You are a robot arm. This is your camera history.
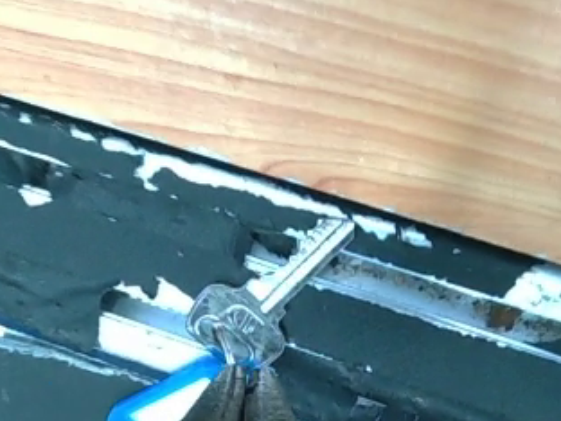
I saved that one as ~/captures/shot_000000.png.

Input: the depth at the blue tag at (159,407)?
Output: 18.4 centimeters
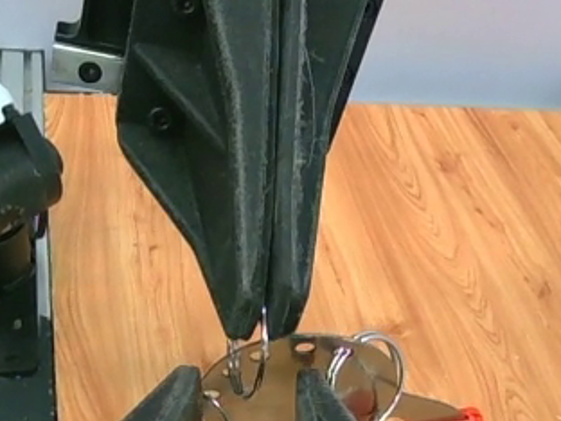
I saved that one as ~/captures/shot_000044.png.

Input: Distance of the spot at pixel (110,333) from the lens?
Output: 54.6 centimeters
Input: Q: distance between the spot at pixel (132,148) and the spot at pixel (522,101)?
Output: 89.8 centimeters
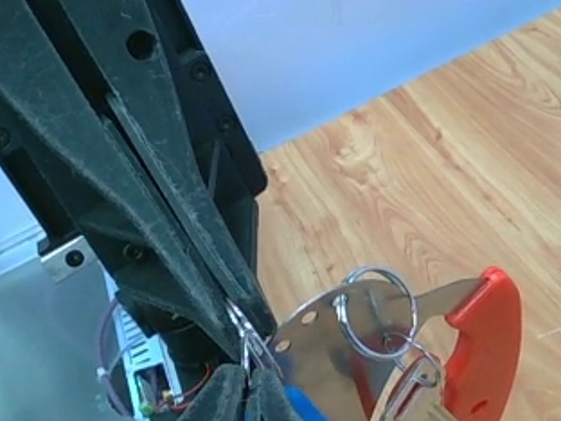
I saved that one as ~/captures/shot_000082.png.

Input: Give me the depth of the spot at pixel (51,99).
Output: 17.8 centimeters
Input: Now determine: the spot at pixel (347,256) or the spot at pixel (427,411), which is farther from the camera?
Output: the spot at pixel (347,256)
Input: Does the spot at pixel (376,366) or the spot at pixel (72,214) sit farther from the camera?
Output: the spot at pixel (72,214)
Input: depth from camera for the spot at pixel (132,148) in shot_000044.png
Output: 17.5 centimeters
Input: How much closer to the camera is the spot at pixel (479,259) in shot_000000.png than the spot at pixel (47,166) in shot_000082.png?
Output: 5.1 centimeters
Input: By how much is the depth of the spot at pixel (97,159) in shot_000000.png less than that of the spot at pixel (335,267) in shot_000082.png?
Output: 49.9 centimeters
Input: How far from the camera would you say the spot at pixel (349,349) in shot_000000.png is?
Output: 16.9 centimeters
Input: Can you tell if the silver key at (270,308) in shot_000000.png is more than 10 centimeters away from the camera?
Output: yes
